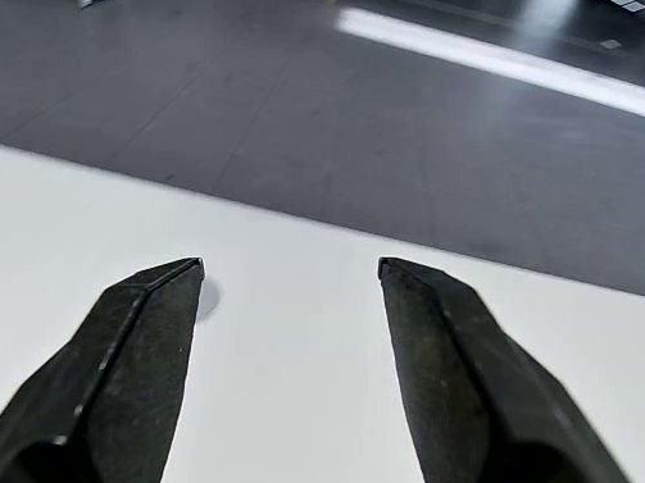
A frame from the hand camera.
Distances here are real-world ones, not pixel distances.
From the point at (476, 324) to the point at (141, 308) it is two inches.
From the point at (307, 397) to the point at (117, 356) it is ten inches.
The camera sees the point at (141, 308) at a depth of three inches.
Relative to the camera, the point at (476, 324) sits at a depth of three inches.
